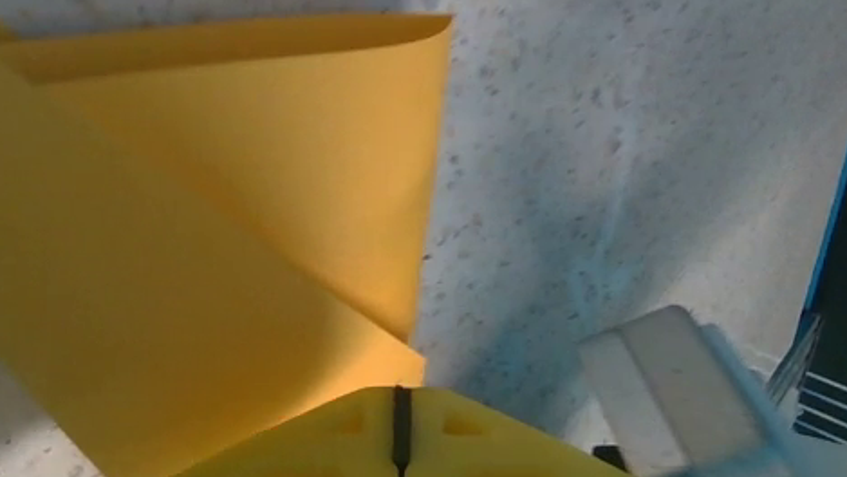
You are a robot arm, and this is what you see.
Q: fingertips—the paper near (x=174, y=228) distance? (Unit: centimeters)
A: 4cm, roughly.
